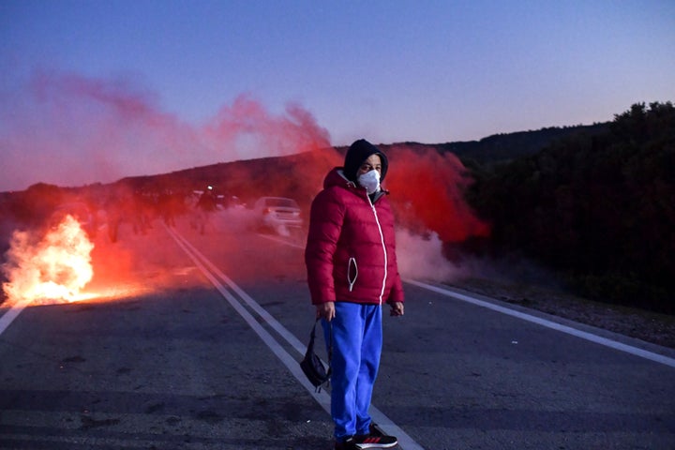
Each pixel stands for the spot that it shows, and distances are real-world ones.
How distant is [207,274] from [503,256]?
10.9m

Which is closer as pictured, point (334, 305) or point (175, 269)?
point (334, 305)

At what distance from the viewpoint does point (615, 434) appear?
4020 millimetres

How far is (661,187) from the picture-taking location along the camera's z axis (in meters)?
14.8

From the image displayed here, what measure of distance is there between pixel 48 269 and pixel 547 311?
30.2 feet

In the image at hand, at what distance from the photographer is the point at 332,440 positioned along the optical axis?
13.1ft

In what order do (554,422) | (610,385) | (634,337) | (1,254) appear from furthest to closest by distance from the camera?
(1,254) → (634,337) → (610,385) → (554,422)

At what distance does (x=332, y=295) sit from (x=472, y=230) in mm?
18332

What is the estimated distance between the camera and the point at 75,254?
11.9 metres

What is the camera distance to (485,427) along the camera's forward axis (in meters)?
4.16

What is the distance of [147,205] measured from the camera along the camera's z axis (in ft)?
116

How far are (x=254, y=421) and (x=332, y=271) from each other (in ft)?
5.01

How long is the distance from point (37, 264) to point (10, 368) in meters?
6.10

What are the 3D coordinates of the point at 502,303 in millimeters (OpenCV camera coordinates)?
(2503, 1184, 8812)

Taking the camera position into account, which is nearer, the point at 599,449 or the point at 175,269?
the point at 599,449

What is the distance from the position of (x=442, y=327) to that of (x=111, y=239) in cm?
1932

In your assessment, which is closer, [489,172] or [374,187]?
[374,187]

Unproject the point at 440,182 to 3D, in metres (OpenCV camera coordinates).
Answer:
(3.60, -1.50, 20.44)

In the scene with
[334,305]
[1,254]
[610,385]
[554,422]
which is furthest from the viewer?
[1,254]

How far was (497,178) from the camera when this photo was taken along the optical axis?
21.2 meters

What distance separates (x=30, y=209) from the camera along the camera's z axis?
49.7m

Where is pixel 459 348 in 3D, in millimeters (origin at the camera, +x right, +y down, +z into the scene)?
(1329, 1340, 6332)

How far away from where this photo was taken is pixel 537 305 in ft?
28.5
